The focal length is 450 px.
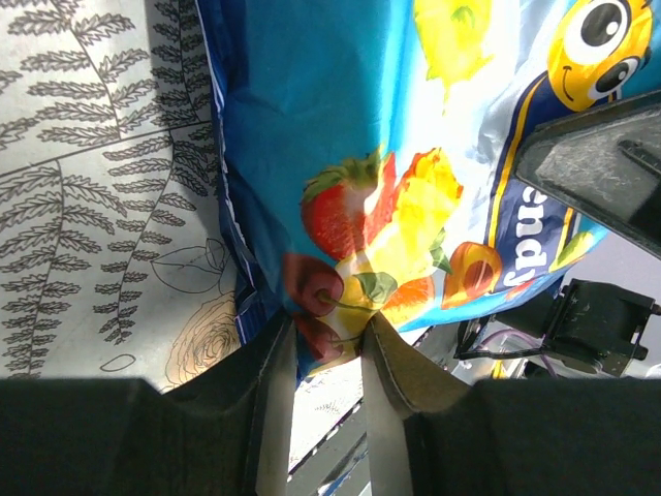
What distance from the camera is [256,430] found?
6.6 cm

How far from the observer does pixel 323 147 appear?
0.103 metres

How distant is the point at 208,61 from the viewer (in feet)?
0.330

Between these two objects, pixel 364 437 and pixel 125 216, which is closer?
pixel 125 216

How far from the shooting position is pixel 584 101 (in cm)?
14.2

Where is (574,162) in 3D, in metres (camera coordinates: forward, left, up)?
(0.141, -0.078, 0.027)

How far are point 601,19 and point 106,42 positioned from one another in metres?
0.132

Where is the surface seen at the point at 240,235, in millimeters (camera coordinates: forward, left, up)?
(124, 25, 4)

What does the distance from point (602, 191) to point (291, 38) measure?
0.389 feet

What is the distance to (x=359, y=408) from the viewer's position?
28.4 cm

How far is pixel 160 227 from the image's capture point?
110 millimetres

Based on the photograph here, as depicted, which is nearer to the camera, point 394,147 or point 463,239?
point 394,147

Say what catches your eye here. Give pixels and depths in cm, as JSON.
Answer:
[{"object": "bag", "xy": [382, 134], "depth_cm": 10.1}]

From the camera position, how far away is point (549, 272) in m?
0.178

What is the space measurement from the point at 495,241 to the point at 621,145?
0.049 metres

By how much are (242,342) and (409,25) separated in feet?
0.352

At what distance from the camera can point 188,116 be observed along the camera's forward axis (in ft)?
0.344

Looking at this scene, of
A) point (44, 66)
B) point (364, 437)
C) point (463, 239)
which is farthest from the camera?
point (364, 437)
